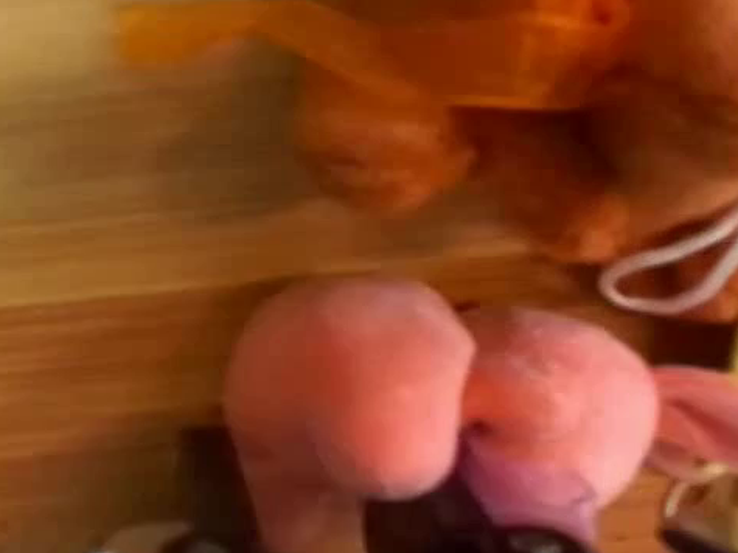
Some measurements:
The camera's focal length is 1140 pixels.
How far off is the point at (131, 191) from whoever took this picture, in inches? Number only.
6.5
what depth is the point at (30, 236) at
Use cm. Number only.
16.3
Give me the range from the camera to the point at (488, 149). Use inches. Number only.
6.5
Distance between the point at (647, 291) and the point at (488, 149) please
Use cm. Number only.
3.6
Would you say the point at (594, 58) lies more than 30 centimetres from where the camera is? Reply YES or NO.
NO
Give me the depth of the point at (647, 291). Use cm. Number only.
18.2
